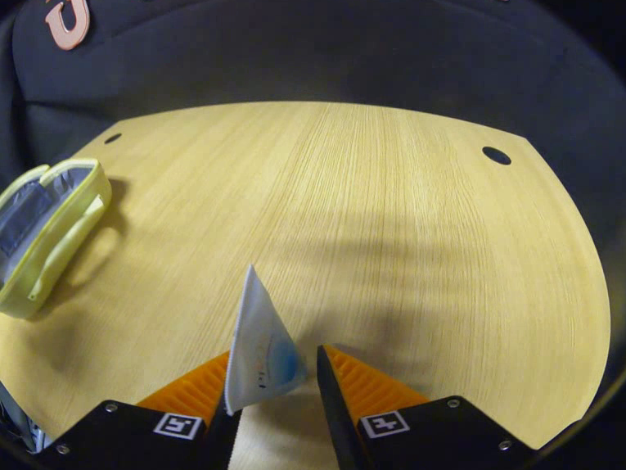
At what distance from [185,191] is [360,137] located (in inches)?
10.60

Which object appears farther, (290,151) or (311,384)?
(290,151)

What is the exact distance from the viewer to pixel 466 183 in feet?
0.982

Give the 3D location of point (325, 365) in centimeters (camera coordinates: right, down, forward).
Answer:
(0.9, 7.9, 12.6)

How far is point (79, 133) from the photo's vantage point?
0.548 m

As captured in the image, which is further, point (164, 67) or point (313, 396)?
point (164, 67)

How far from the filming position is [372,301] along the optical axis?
0.670 feet

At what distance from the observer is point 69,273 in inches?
8.99

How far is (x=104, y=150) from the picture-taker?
459 millimetres

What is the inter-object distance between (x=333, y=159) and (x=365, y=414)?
32.3 centimetres

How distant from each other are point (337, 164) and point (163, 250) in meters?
0.241

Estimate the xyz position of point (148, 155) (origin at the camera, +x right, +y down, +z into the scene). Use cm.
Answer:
(-29.7, -17.0, 39.6)

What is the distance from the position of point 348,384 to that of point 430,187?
269mm

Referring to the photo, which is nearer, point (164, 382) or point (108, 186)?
point (164, 382)

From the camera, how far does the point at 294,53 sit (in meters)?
0.376

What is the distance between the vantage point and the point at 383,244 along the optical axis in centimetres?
24.2

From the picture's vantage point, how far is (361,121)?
412 mm
